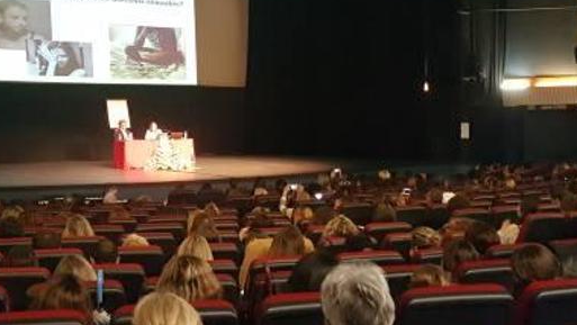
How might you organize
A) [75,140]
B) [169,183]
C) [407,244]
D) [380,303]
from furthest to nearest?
[75,140], [169,183], [407,244], [380,303]

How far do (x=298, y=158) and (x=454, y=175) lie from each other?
4.81 m

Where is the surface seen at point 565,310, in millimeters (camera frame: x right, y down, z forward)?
(1027, 552, 3323)

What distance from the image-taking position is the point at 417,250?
5496mm

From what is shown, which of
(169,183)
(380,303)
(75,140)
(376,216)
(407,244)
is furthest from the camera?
(75,140)

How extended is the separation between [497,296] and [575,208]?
430cm

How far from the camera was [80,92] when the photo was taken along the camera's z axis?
20567mm

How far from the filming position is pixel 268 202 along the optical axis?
10.9 meters

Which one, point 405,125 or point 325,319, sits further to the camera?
point 405,125

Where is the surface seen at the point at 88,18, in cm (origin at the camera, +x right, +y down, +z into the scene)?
(-385, -276, 1728)

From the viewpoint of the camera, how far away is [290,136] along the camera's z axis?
894 inches

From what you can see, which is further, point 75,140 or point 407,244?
point 75,140

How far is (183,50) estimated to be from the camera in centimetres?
1926

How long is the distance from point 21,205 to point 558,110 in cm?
1341

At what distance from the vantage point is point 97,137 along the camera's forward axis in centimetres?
2090

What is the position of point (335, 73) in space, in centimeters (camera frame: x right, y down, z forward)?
(113, -213, 2170)

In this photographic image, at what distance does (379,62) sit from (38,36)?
26.5ft

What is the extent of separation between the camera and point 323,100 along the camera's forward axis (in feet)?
72.4

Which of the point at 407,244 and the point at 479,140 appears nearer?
the point at 407,244

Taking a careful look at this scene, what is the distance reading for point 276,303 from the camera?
3.28 m

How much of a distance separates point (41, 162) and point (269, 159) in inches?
210

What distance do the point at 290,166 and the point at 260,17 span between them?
4777 millimetres

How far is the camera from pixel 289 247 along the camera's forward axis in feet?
17.6
